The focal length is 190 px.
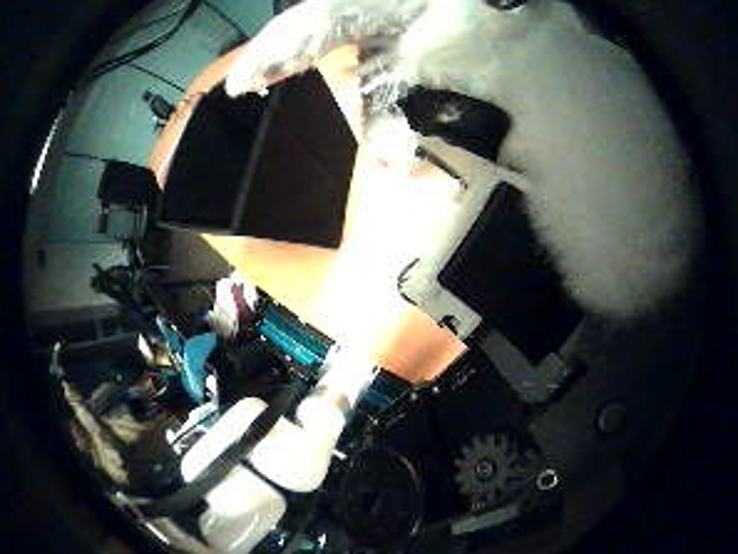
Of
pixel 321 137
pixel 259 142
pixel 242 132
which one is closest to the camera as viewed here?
pixel 259 142

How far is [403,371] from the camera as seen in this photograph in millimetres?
410

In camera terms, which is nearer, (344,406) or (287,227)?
(287,227)

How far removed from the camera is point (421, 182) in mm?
378

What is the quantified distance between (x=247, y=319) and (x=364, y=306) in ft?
3.333

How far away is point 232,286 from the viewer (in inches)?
40.53

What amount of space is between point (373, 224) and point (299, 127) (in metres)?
0.254

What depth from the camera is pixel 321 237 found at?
332mm

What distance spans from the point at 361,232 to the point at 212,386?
2.302 ft

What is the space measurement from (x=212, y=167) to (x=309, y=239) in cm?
30.7

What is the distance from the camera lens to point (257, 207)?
170 millimetres

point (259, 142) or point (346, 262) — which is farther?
point (346, 262)

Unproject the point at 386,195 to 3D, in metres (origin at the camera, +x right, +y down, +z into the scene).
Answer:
(0.040, -0.186, 0.397)

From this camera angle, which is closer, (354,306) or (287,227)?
(287,227)

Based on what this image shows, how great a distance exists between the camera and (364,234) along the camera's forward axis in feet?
1.359

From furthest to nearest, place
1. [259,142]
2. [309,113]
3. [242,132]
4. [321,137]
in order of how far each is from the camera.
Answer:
1. [242,132]
2. [321,137]
3. [309,113]
4. [259,142]

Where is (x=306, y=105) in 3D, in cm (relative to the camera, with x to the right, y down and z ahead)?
(-8.4, -23.3, 18.3)

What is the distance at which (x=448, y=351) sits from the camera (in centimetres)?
38.5

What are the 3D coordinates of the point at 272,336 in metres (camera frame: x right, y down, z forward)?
(-0.305, 0.192, 0.532)

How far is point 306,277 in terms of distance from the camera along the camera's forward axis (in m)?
0.452

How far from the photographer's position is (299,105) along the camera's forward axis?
0.170 metres

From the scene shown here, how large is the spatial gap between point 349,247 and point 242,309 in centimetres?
102.5

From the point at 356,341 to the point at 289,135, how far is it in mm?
421
